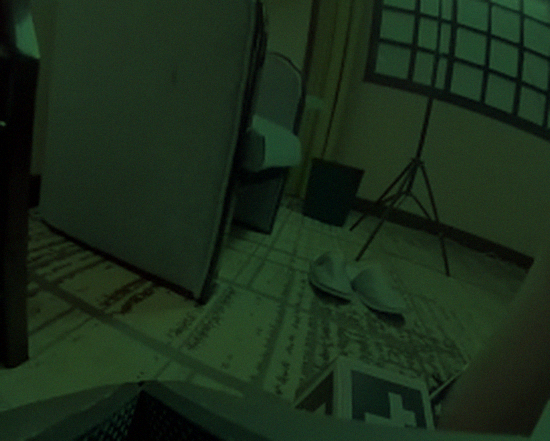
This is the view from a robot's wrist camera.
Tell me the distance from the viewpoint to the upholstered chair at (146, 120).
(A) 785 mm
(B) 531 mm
B

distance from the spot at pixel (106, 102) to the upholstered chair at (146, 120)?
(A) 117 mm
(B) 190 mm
A

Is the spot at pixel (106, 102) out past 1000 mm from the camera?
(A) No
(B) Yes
A

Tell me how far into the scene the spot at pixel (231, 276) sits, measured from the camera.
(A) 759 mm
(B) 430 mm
A

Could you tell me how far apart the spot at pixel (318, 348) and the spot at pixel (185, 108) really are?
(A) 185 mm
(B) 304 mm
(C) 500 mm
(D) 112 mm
C

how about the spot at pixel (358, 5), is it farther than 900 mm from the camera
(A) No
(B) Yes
B

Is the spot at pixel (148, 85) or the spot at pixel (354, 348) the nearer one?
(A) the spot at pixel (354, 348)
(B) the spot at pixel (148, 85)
B

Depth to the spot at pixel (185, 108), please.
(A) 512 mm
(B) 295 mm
A

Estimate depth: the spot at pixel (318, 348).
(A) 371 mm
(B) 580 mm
B

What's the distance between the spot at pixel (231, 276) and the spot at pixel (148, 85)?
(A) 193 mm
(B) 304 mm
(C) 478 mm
C

